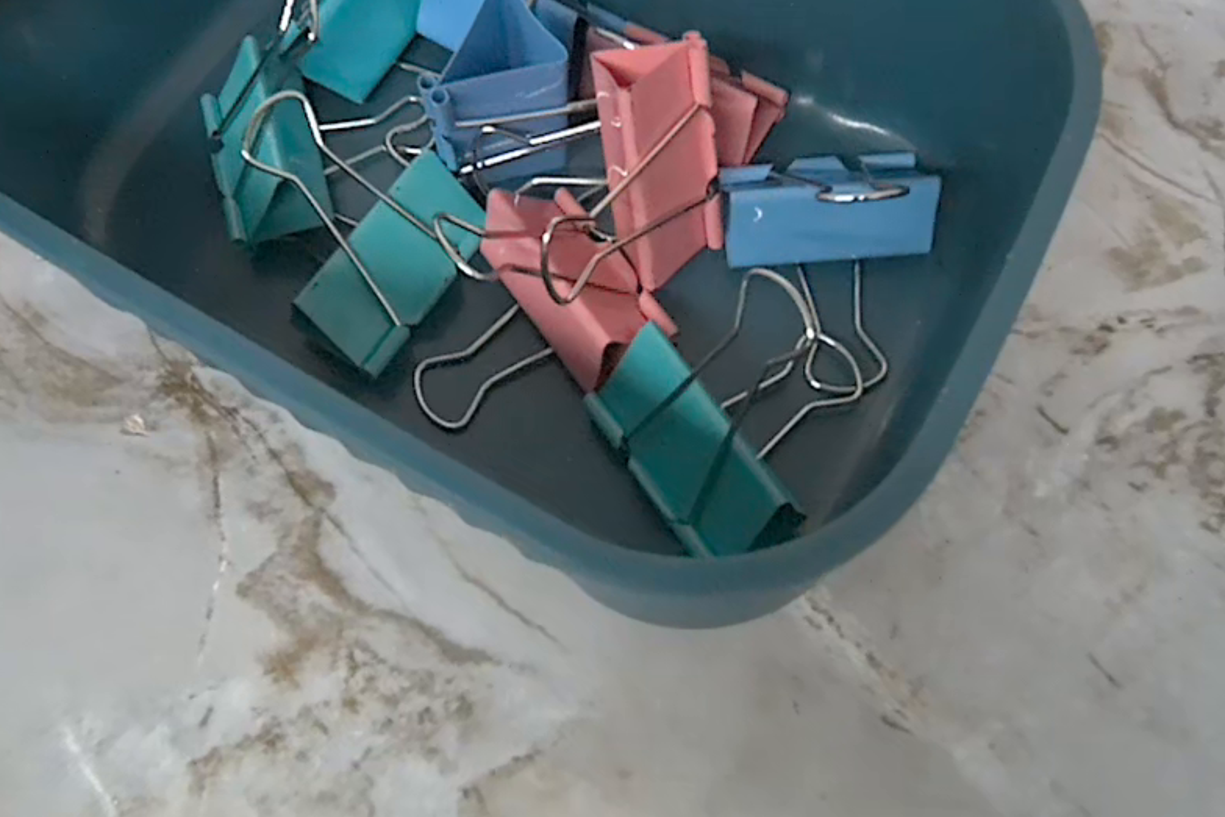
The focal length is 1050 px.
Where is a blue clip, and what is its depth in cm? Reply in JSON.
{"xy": [827, 208], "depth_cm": 25.3}
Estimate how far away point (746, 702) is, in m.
0.222
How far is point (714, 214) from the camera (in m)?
0.257
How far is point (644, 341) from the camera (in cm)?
23.5
